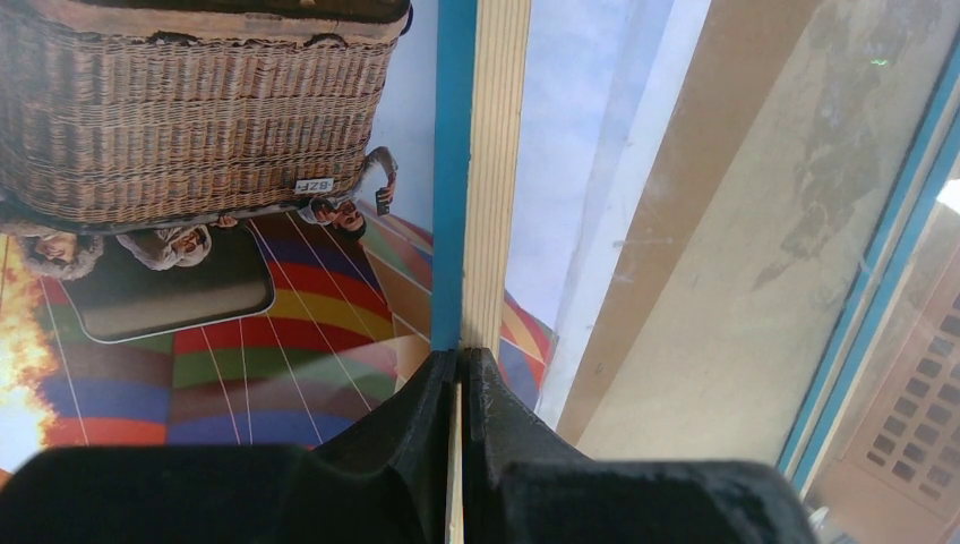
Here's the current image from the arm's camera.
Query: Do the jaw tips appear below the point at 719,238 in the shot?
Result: yes
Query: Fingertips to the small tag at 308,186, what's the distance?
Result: 0.066 meters
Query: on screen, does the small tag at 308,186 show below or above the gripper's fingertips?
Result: above
